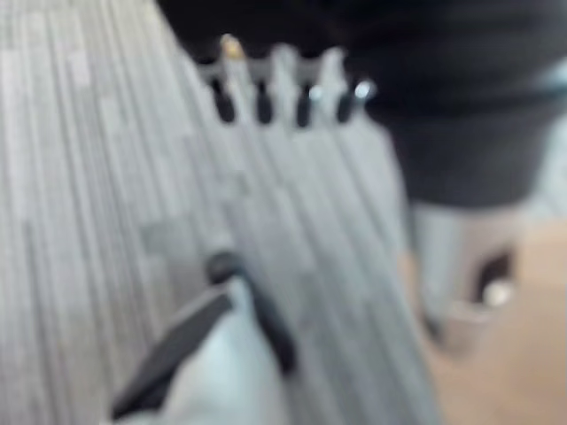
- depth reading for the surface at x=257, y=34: 9 centimeters
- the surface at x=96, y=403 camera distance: 42 centimeters
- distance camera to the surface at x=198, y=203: 53 centimeters
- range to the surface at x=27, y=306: 44 centimeters
